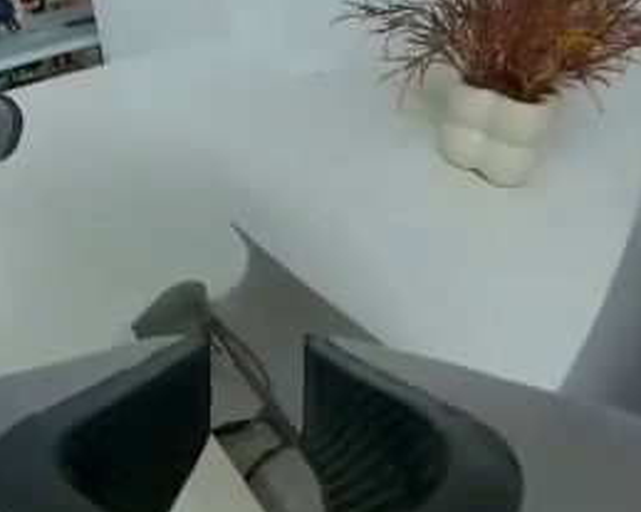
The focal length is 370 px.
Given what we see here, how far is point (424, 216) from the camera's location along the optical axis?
0.944ft

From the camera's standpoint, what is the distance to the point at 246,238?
0.265m

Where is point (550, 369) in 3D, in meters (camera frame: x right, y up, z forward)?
(0.125, -0.067, 0.199)

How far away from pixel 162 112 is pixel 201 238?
0.249m

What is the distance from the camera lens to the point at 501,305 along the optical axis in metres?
0.230

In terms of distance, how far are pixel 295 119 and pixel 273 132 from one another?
0.039m

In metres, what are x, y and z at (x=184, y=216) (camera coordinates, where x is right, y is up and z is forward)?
(-0.105, 0.028, 0.279)

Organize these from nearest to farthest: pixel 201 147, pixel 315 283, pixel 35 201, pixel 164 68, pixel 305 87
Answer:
pixel 315 283 < pixel 35 201 < pixel 201 147 < pixel 305 87 < pixel 164 68

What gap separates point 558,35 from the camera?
211mm

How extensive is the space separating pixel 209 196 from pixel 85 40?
1.106 metres

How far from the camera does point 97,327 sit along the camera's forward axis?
8.10 inches

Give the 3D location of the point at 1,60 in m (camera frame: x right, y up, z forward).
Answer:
(-0.987, 0.548, 0.792)

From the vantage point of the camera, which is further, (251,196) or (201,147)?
(201,147)

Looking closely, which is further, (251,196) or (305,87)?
(305,87)

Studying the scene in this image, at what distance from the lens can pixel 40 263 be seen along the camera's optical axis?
0.233m

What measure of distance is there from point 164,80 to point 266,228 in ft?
1.278

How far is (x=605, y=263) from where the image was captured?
25.0 cm

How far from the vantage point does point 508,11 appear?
22.5cm

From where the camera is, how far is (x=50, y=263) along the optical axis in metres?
0.235

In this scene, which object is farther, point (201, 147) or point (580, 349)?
point (201, 147)

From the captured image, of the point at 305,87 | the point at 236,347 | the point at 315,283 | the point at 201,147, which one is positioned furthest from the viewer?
the point at 305,87

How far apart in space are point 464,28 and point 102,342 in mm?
345

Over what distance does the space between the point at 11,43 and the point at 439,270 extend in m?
1.496
